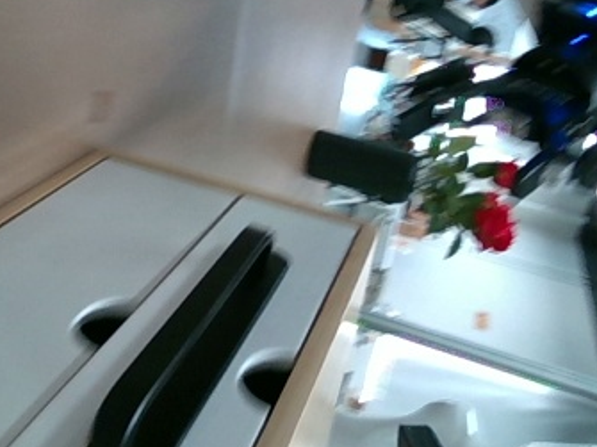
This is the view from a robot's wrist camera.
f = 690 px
(1) Tell me the distance from the viewpoint to point x=122, y=271.
Solution: 14.0in
(2) Please give distance of point x=122, y=271 from point x=255, y=321.
Solution: 3.0in
(3) Determine whether point x=212, y=52 or point x=255, y=321 is closer to the camera.
Solution: point x=255, y=321
(4) distance camera point x=171, y=98
Solution: 23.2in
